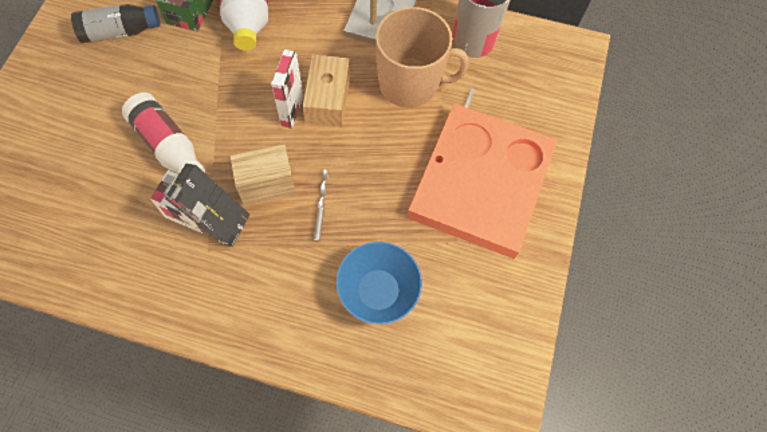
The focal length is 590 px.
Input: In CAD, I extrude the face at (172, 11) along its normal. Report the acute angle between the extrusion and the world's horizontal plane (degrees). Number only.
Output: 1
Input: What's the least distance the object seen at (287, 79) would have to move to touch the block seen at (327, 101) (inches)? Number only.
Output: 0.4
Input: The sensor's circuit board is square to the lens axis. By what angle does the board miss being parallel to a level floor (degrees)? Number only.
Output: 23
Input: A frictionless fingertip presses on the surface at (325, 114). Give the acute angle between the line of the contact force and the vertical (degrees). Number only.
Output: 88
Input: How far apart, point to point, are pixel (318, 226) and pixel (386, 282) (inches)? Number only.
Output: 4.4
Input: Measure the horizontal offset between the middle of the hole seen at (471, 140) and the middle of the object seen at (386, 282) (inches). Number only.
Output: 9.0
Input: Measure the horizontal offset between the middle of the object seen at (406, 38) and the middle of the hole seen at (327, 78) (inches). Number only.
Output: 4.4
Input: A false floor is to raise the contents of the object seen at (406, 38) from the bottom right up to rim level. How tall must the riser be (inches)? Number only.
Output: 3.6
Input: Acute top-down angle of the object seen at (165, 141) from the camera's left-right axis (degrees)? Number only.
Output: 49
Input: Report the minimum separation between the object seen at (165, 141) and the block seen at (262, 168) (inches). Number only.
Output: 1.5
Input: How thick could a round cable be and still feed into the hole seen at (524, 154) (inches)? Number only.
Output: 1.8
